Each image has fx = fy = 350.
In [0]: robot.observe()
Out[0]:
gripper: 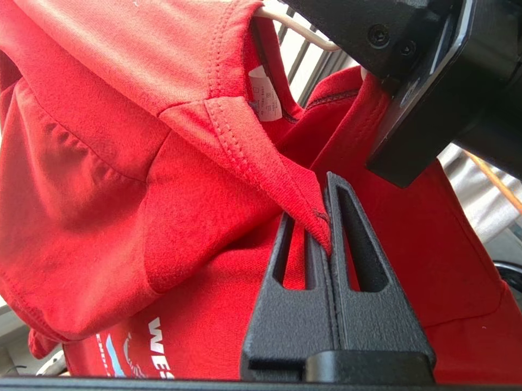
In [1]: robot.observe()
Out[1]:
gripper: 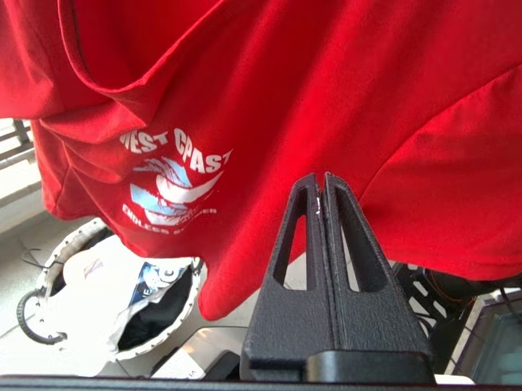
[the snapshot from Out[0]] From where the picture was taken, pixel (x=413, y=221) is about 17.2 cm away.
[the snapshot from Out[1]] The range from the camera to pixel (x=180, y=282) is 90.2 cm.
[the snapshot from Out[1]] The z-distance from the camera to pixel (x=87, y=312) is 82.7 cm.
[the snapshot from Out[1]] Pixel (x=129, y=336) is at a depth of 85.8 cm.
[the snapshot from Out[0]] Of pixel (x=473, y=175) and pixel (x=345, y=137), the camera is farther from pixel (x=473, y=175).
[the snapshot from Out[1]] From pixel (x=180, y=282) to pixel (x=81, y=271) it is 22.7 cm.
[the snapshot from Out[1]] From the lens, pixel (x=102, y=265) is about 87.3 cm away.
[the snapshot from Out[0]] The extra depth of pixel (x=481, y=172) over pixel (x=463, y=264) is 21.9 cm.
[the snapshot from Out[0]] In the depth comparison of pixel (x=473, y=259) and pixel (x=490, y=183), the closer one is pixel (x=473, y=259).
